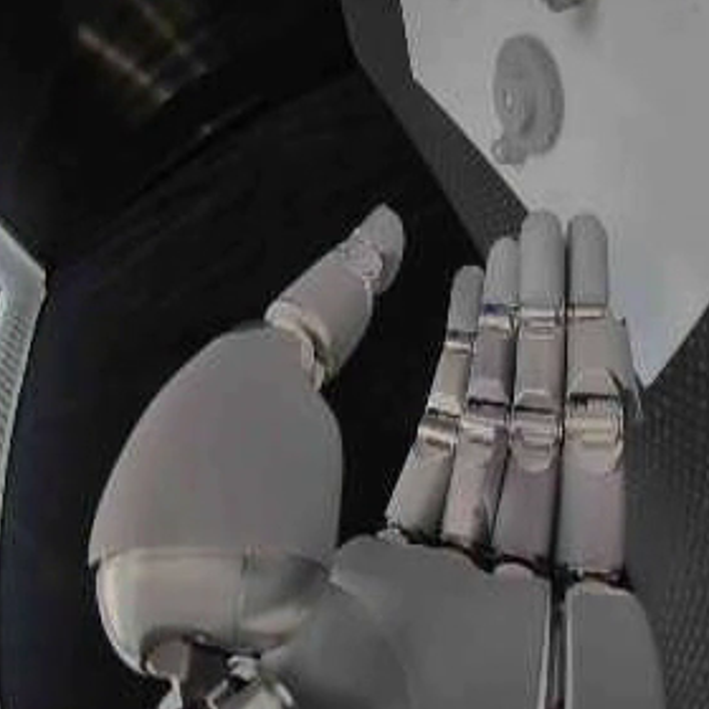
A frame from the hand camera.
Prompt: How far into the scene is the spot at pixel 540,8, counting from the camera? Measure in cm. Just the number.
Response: 13.1

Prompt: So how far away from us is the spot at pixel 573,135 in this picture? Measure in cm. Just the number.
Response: 15.3

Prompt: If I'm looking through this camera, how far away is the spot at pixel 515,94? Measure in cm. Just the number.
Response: 16.6

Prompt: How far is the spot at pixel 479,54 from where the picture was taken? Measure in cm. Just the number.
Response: 20.9

